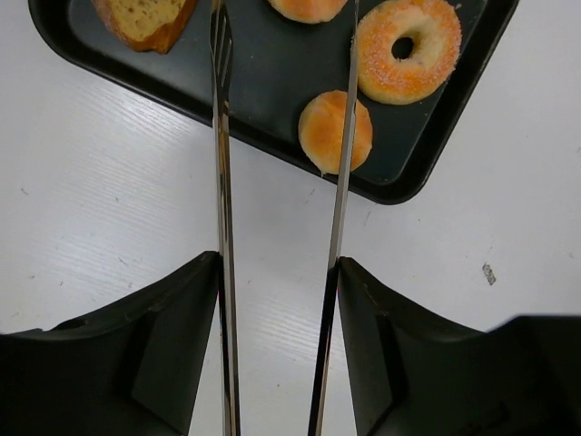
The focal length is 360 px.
Next: depth of the point at [241, 286] minus depth of the bun @ [320, 130]. [cm]
Answer:
Estimated 6.8 cm.
Report the depth value at the slice @ [141, 20]. [cm]
Answer:
25.2 cm from the camera.
Work out how far the point at [342, 225] is from the camera's viewpoint. [cm]
Answer:
About 34.9 cm from the camera.
